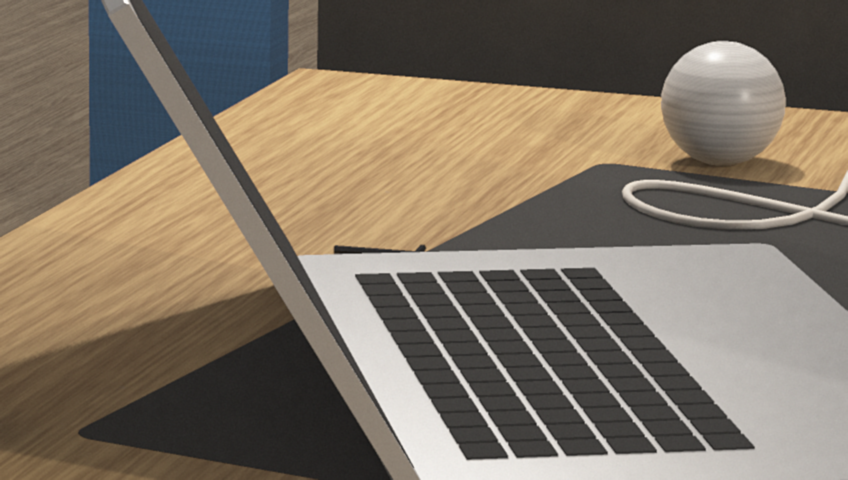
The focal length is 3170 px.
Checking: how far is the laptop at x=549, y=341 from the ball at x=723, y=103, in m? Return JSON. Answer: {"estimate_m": 0.38}
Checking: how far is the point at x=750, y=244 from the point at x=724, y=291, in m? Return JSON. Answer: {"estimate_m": 0.09}
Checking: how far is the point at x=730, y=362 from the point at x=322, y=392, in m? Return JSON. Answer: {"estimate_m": 0.17}
